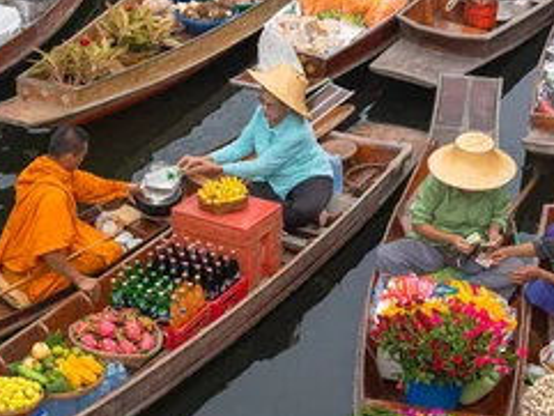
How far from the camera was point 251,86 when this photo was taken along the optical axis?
10.3 meters

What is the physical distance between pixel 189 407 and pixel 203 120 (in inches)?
153

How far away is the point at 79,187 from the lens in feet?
27.6

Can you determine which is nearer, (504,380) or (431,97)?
(504,380)

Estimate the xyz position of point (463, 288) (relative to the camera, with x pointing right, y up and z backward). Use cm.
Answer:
(105, -46, -775)

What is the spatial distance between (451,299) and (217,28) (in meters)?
4.90

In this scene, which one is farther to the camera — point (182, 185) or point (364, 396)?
point (182, 185)

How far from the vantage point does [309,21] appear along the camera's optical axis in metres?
11.5

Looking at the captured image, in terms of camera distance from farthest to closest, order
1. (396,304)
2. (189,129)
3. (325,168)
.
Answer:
(189,129)
(325,168)
(396,304)

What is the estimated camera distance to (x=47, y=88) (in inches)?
403

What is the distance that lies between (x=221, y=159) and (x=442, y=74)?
2562 mm

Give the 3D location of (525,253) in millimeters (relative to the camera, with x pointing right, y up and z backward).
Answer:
(1461, -274, -8122)

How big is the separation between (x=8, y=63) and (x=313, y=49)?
253 cm

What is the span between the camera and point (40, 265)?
8221mm

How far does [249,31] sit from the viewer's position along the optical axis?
11.9 m

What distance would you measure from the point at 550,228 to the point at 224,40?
4066 millimetres

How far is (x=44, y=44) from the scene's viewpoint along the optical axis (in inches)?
471

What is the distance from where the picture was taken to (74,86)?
33.7 ft

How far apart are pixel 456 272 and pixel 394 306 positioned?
1.18 m

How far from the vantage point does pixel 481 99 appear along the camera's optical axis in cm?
1033

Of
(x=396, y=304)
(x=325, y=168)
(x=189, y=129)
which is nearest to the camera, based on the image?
(x=396, y=304)

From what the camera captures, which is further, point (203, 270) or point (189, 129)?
point (189, 129)

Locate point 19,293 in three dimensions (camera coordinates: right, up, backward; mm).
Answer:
(-1575, -520, -8191)
